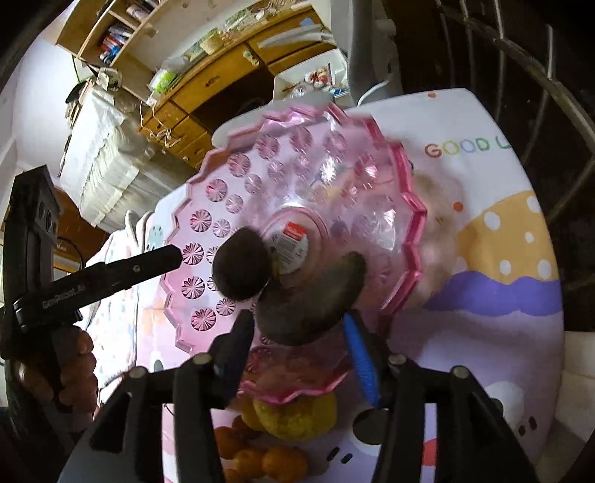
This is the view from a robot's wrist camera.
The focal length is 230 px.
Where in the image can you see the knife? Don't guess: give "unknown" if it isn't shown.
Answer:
unknown
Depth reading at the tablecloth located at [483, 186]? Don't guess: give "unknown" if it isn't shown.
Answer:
14.9 centimetres.
